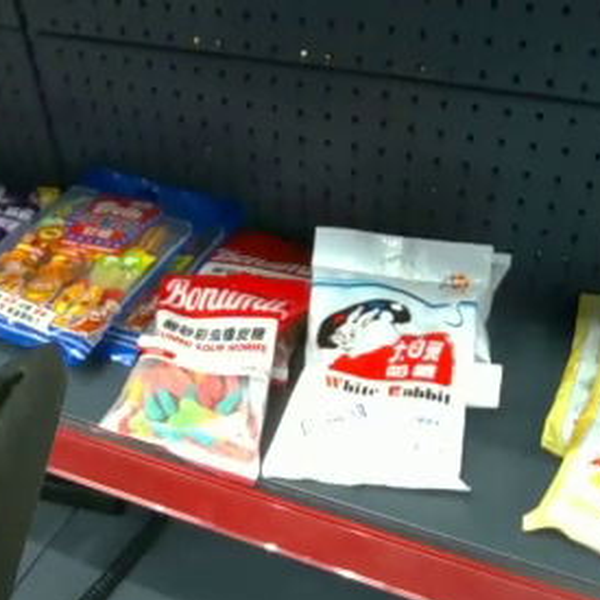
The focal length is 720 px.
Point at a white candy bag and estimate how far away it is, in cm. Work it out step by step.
Pixel: (372, 433)
Endpoints: (307, 353), (470, 370)
Size in pixels = √((470 - 307)² + (370 - 353)²) = 164 px
Real size ≈ 11.8 cm
Distance from the camera = focal length · real size / size in pixels = 720 · 11.8 / 164 = 51.8 cm
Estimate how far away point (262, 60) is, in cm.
60.0
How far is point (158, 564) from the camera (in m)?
0.902
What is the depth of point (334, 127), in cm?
61.6
